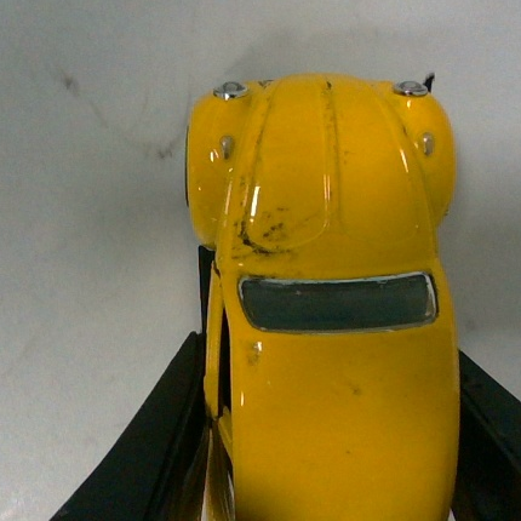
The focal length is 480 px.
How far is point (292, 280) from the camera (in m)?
0.08
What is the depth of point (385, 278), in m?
0.08
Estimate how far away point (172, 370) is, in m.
0.09
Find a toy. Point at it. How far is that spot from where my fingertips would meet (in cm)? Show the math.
Where the fingertips would meet: pixel (290, 344), depth ≈ 10.0 cm
Toy: pixel (320, 175), depth ≈ 7.7 cm
Ahead = object depth - fingertip depth = 7.7 - 10.0 = -2.3 cm
Right of the fingertips ≈ 0.3 cm
Down from the fingertips ≈ -3.2 cm
Distance = √(ahead² + right² + down²) = √((-2.3)² + 0.3² + (-3.2)²) = 4.0 cm
